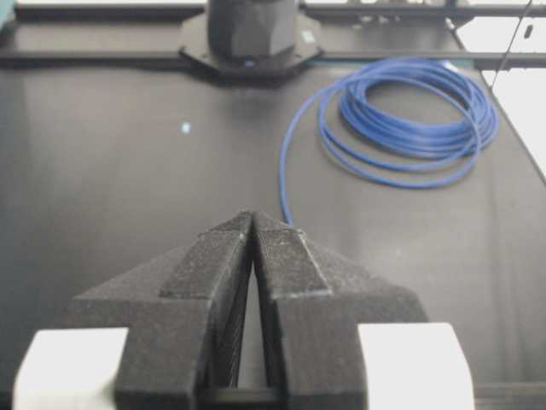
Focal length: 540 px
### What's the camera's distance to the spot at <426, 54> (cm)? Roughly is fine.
roughly 63 centimeters

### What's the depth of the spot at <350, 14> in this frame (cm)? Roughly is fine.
roughly 71 centimeters

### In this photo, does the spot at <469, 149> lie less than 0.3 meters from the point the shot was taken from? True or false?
false

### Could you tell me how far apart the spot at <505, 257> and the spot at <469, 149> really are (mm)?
roughly 135 millimeters

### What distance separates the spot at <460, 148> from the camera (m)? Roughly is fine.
roughly 0.51 meters

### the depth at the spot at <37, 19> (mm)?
roughly 688 millimeters

